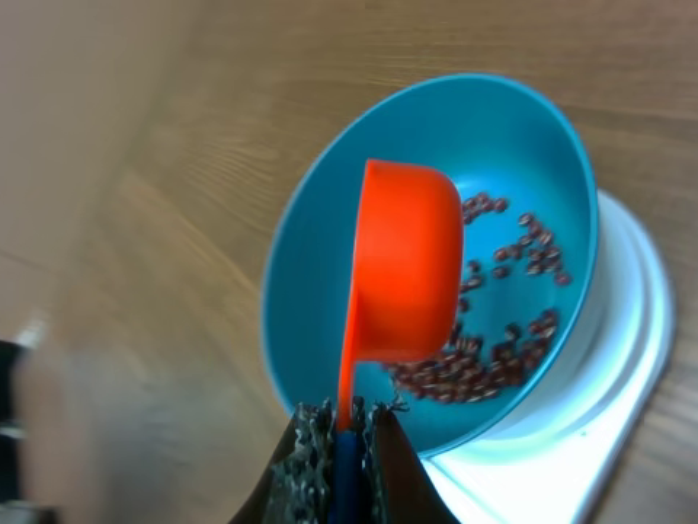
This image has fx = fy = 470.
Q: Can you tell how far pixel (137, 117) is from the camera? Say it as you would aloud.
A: Eighty-four centimetres
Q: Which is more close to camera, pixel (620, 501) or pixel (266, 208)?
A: Pixel (620, 501)
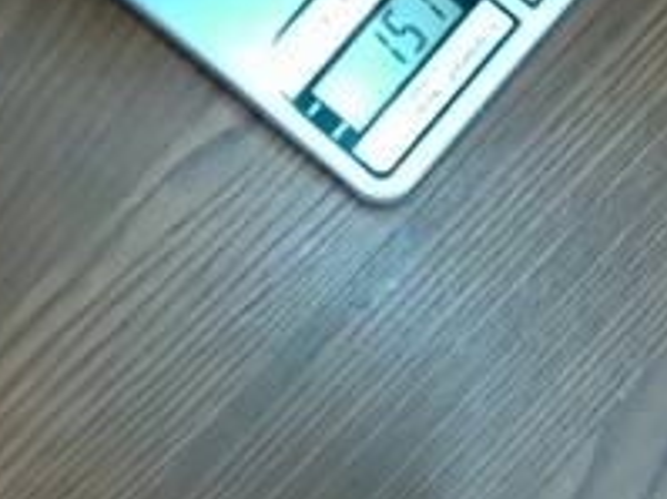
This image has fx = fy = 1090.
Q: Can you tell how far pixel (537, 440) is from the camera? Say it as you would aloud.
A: Thirty-four centimetres
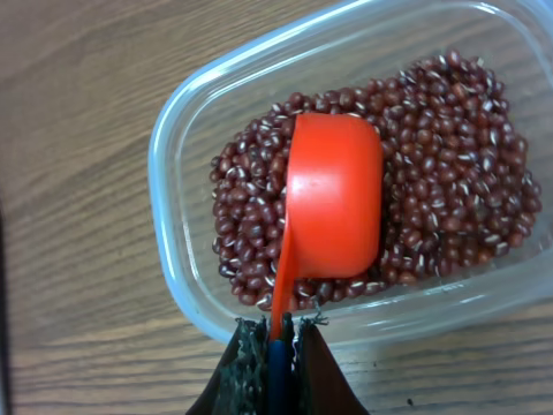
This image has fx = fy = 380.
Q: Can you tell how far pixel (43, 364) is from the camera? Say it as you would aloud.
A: Twenty-five centimetres
